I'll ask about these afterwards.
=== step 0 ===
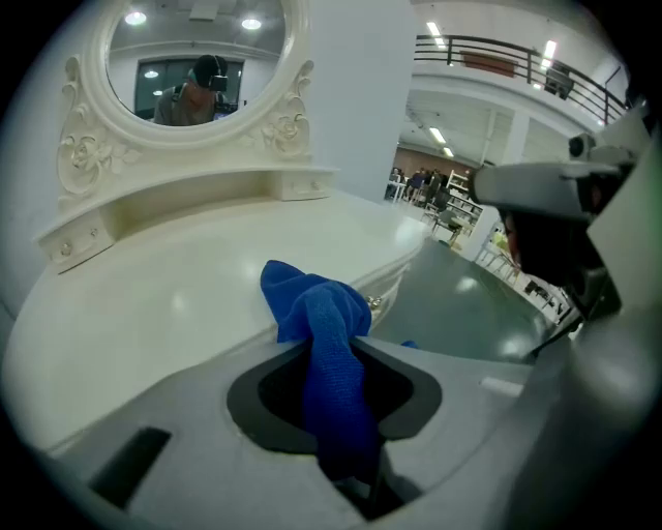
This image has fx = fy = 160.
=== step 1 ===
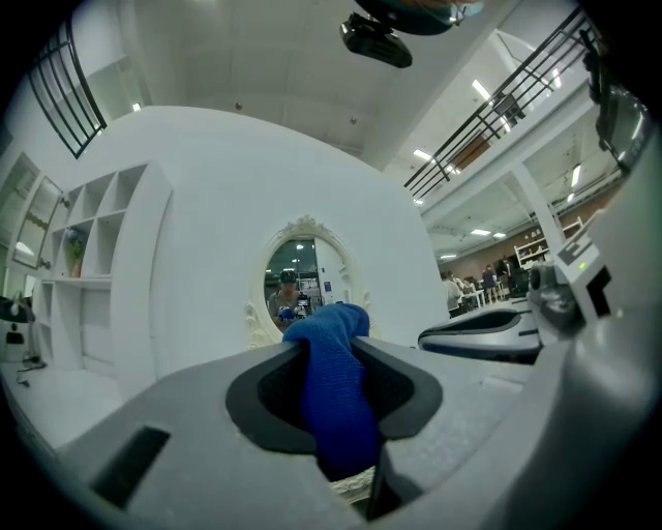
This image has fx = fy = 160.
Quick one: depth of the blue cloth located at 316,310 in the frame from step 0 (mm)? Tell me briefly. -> About 103 mm from the camera.
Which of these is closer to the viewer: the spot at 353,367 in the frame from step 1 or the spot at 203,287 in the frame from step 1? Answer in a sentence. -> Pretty sure it's the spot at 353,367 in the frame from step 1.
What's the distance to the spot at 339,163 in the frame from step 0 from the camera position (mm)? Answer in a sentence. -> It's 618 mm away.
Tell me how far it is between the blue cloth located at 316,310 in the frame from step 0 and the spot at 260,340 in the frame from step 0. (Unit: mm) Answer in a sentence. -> I'd say 72 mm.
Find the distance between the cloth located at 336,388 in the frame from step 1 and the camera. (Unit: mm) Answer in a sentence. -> The cloth located at 336,388 in the frame from step 1 sits about 76 mm away.
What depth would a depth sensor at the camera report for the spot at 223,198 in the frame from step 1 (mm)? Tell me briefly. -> Depth: 848 mm.
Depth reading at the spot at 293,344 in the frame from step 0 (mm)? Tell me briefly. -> Somewhere near 90 mm.
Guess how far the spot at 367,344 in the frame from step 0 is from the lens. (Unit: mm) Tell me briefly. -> 91 mm, roughly.
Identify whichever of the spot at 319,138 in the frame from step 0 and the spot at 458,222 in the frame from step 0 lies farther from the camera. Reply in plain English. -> The spot at 458,222 in the frame from step 0, I'd say.
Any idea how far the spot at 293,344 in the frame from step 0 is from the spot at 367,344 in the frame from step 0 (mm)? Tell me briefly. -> About 47 mm apart.
